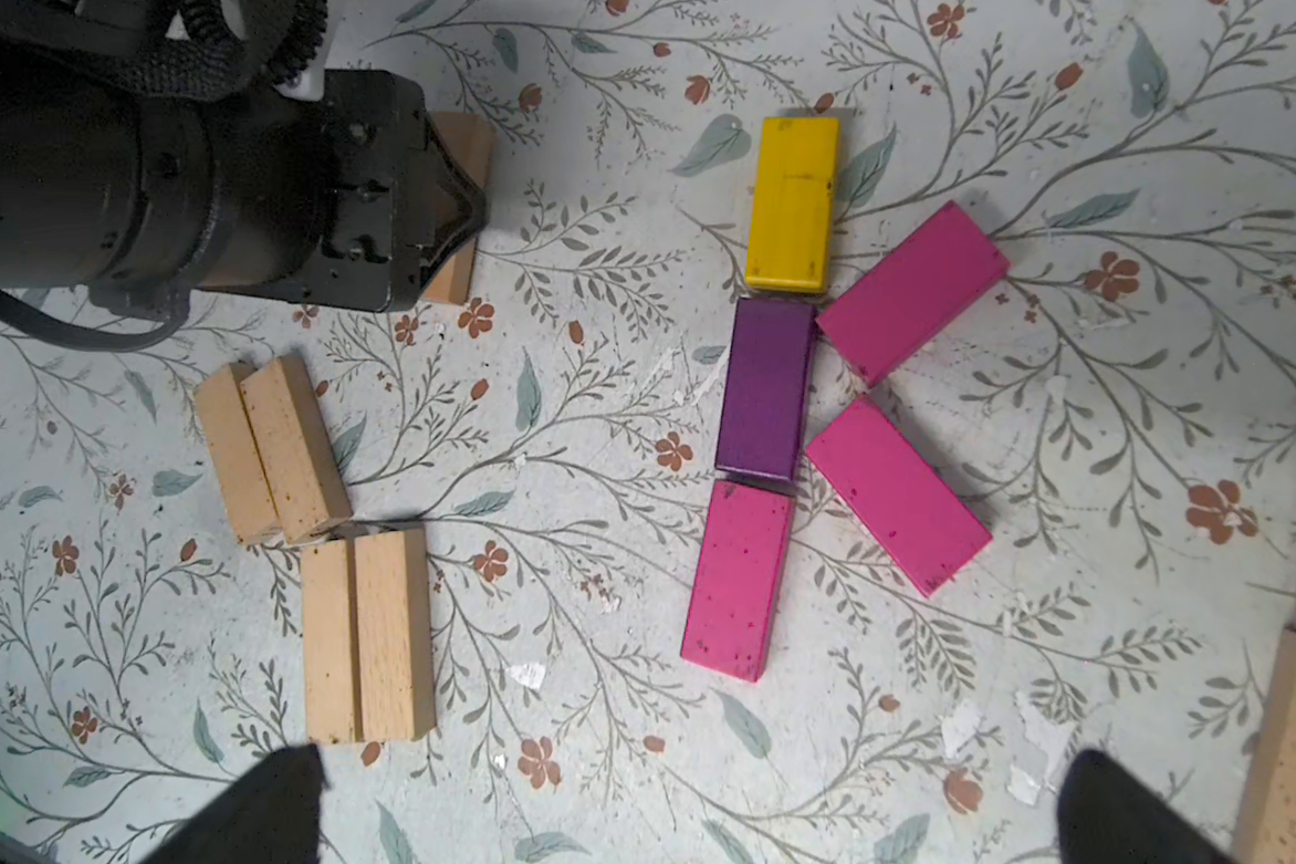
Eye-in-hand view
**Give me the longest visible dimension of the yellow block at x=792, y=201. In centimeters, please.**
Around 6.2 centimeters, longest side.

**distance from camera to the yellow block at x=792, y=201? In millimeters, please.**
That's 274 millimeters.

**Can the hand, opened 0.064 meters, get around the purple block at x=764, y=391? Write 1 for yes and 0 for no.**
1

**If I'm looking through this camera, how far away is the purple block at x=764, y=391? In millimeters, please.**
Roughly 268 millimeters.

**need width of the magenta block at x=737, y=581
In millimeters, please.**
It measures about 29 millimeters.

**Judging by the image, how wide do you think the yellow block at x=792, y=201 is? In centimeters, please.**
Around 3.0 centimeters, I'd say.

